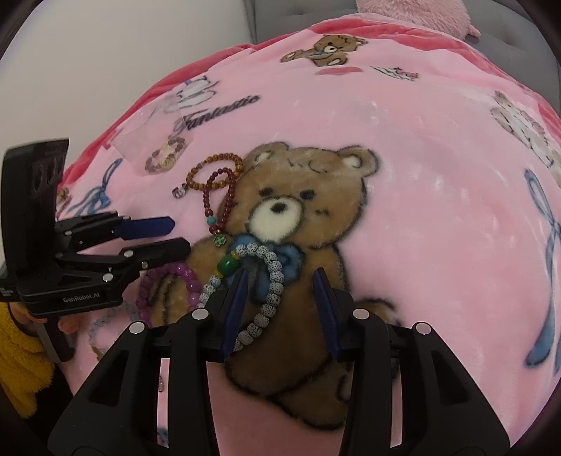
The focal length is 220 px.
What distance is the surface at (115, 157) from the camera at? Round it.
34 cm
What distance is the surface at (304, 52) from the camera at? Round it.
43 cm
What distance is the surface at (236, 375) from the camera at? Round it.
10 cm
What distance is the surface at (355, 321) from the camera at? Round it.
7 cm
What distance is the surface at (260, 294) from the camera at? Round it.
13 cm
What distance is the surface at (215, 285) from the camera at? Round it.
14 cm
